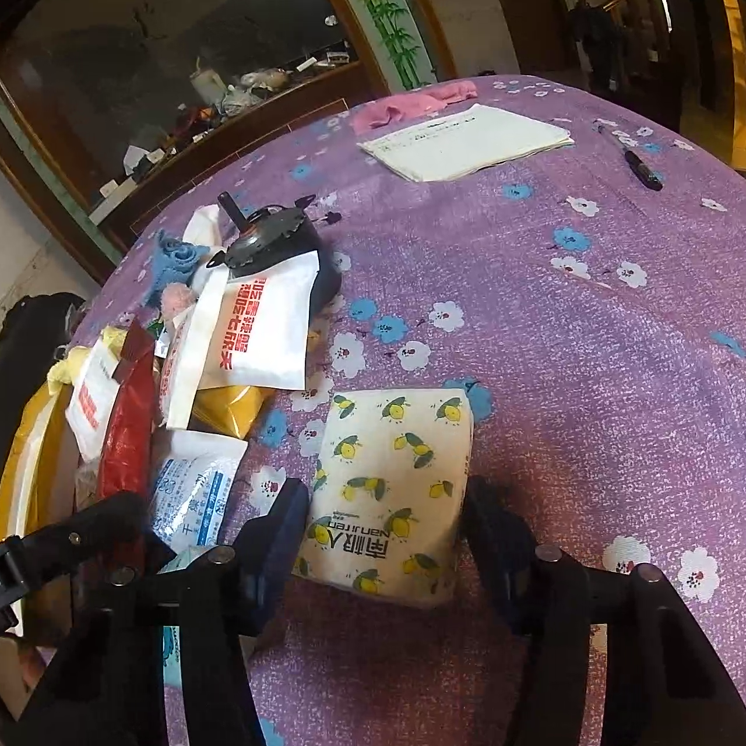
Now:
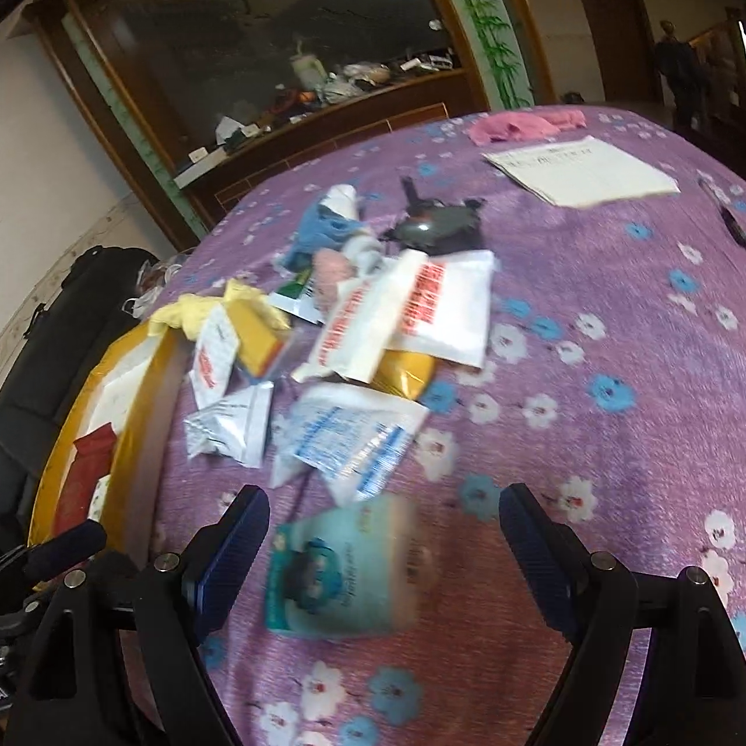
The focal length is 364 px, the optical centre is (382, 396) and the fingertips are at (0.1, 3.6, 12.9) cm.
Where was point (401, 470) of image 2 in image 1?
[238, 517]
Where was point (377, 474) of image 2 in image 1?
[209, 528]
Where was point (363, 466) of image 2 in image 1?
[193, 522]
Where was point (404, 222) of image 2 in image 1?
[236, 240]
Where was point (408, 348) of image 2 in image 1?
[229, 383]
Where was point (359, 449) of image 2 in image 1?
[183, 506]
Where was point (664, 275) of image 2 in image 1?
[547, 236]
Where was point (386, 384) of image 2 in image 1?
[221, 425]
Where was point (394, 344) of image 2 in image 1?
[214, 381]
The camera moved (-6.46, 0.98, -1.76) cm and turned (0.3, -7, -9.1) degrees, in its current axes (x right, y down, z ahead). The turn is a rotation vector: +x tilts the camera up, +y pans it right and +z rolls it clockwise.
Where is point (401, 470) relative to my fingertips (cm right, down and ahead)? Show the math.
Match in image 1: (238, 517)
Lens distortion: too large to triangulate
Depth by eye ≈ 17.6 cm
Right of the camera = (x - centre x) × depth / focal length = (401 - 382) × 17.6 / 364 = 0.9 cm
Down from the camera = (y - centre y) × depth / focal length = (470 - 396) × 17.6 / 364 = 3.6 cm
Offset = (right, down, depth) - fingertips = (0.9, 3.6, 17.6) - (0.1, 3.6, 12.9) = (0.8, 0.0, 4.7) cm
Is that point where the fingertips would close? no
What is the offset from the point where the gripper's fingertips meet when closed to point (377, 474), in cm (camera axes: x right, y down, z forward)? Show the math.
Match in image 1: (209, 528)
Lens distortion: too large to triangulate
Depth by eye ≈ 17.2 cm
Right of the camera = (x - centre x) × depth / focal length = (377 - 382) × 17.2 / 364 = -0.2 cm
Down from the camera = (y - centre y) × depth / focal length = (474 - 396) × 17.2 / 364 = 3.7 cm
Offset = (right, down, depth) - fingertips = (-0.2, 3.7, 17.2) - (0.1, 3.6, 12.9) = (-0.3, 0.1, 4.3) cm
Is that point where the fingertips would close? no
